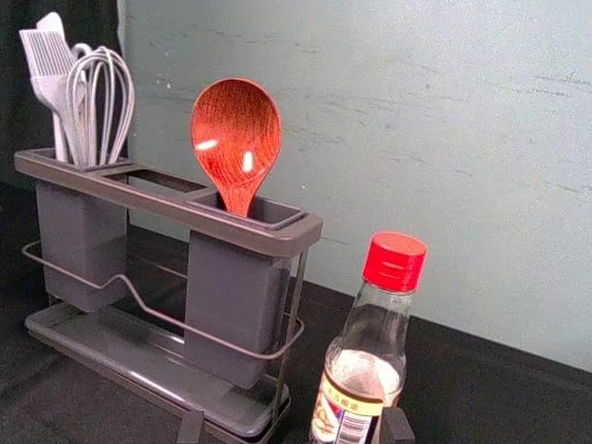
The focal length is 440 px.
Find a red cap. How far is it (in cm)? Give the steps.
Pixel: (395, 255)
Edges: (368, 255), (422, 269)
Apparent span = √((422 − 368)² + (269 − 255)²) = 56 px
Actual span ≈ 2.7 cm
Distance from the camera = focal length × actual span / apparent span = 440 × 2.7 / 56 = 21.2 cm
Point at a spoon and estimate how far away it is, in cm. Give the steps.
Pixel: (235, 125)
Edges: (211, 178), (257, 86)
Apparent span = √((257 − 211)² + (178 − 86)²) = 103 px
Actual span ≈ 6.5 cm
Distance from the camera = focal length × actual span / apparent span = 440 × 6.5 / 103 = 27.8 cm
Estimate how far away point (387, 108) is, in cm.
72.7
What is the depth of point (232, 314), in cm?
27.7
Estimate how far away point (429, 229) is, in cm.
76.4
